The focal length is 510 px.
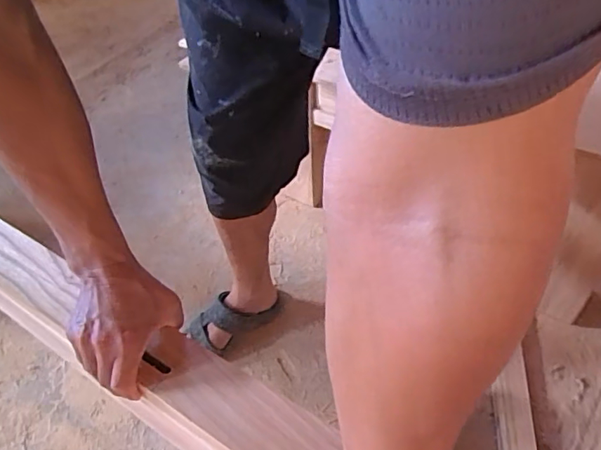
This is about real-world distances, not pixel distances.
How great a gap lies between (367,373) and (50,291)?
467 millimetres

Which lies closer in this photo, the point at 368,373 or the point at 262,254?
the point at 368,373

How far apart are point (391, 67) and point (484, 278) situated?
8.2cm

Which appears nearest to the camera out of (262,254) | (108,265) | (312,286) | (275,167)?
(108,265)

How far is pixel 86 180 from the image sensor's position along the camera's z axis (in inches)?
17.87

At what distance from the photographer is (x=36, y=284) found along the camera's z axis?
1.895 feet

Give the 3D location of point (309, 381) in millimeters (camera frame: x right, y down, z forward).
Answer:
(17, 321, 1000)

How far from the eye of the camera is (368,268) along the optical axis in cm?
21.1

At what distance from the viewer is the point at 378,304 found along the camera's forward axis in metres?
0.217

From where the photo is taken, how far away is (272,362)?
40.10 inches

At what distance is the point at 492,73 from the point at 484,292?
0.259ft

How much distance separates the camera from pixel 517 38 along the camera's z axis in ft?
0.470

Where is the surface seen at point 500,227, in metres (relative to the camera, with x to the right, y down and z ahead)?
(0.067, 0.002, 0.179)

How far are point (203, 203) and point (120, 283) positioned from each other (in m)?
0.922

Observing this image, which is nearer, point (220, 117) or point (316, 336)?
point (220, 117)

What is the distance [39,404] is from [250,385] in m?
0.714

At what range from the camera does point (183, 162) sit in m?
1.509

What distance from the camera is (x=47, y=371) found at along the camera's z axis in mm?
1007

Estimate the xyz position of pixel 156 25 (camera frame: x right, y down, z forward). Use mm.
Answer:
(-677, -902, 2443)

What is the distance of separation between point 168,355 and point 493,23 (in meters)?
0.440

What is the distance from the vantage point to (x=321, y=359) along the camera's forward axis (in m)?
1.032

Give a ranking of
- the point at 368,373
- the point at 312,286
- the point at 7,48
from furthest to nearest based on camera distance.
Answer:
the point at 312,286 > the point at 7,48 > the point at 368,373

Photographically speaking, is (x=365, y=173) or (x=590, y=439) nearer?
(x=365, y=173)
